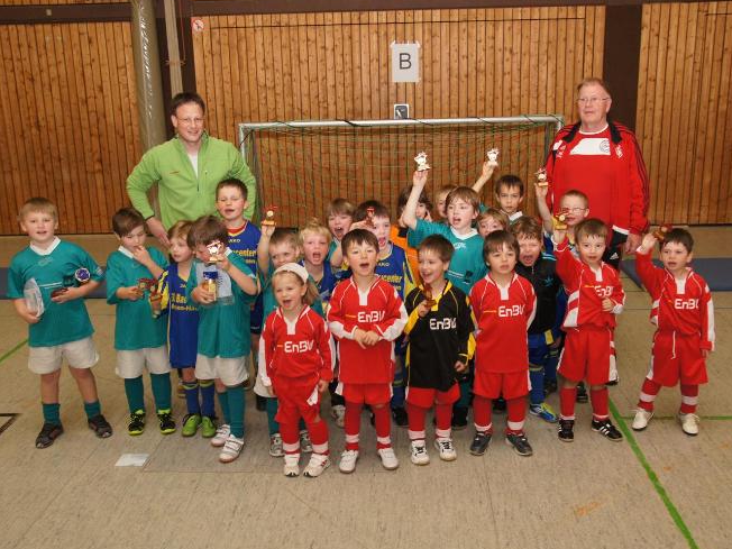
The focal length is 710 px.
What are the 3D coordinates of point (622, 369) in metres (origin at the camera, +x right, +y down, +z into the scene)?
(1.91, 0.71, 5.20)

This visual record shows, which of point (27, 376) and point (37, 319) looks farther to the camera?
point (27, 376)

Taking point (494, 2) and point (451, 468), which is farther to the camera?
point (494, 2)

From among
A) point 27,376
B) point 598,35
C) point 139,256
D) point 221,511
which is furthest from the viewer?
point 598,35

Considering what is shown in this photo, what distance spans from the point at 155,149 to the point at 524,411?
295 cm

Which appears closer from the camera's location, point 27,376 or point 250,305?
point 250,305

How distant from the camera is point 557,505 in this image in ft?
11.5

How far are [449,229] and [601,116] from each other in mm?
1371

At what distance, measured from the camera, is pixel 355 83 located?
9716 millimetres

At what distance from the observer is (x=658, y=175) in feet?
31.9

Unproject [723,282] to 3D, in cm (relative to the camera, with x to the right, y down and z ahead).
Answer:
(360, 8, 701)

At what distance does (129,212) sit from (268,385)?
140cm

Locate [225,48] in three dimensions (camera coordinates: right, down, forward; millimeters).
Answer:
(-1902, -3053, 9704)

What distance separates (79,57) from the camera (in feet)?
32.4

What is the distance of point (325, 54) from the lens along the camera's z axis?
964 centimetres

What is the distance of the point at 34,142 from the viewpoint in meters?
10.2

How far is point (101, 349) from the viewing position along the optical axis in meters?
5.97

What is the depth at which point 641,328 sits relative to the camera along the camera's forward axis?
6027 mm

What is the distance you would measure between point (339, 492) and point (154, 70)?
661cm

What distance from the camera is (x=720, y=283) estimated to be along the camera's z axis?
697 centimetres

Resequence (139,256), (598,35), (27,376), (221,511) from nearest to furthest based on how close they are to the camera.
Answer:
(221,511) < (139,256) < (27,376) < (598,35)

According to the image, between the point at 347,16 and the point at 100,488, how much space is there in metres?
7.40

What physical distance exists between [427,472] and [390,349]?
0.71 m
